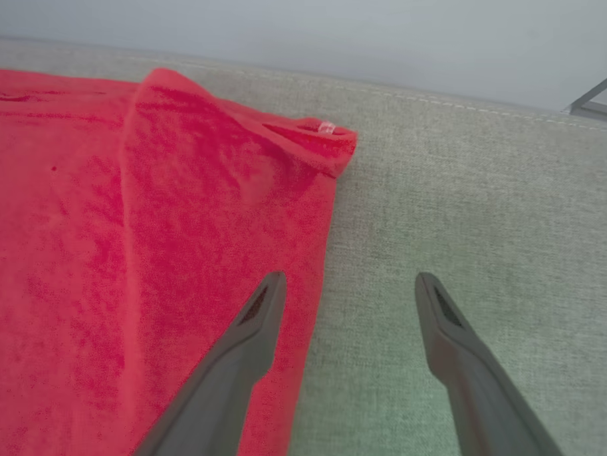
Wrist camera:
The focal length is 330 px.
**the depth at the surface at (x=598, y=421)?**
Somewhere near 5.2 in.

**How far does the surface at (x=506, y=324) sit from the surface at (x=597, y=435)?**
Just about 2.9 in.

**How far is the surface at (x=528, y=363) from the surface at (x=598, y=421)?**
Just about 1.8 in.

